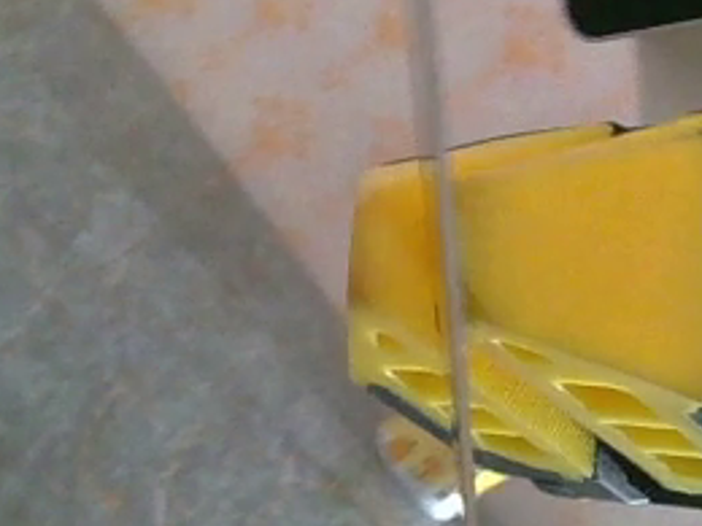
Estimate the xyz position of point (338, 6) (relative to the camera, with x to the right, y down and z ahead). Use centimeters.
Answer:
(-0.7, -18.5, 78.3)

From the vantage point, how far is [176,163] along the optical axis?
699 mm

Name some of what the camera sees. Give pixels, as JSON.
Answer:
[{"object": "card", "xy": [446, 273]}]

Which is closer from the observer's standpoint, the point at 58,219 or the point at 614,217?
the point at 614,217

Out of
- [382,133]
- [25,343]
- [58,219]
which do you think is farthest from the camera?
[382,133]

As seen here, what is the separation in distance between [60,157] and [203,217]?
0.372ft

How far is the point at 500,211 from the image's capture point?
11.9cm

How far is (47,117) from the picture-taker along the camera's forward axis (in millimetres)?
595

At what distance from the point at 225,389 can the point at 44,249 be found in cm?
11.1

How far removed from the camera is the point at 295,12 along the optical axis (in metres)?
0.80

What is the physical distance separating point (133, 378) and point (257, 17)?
39.4cm

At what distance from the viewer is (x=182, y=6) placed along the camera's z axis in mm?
825

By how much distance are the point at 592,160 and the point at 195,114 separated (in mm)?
728

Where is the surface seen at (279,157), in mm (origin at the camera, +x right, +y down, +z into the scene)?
(-51, -78, 806)

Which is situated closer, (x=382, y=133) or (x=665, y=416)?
(x=665, y=416)

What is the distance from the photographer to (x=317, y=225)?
0.80 metres

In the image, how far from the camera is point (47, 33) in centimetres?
67.2

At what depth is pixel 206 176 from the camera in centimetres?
71.9
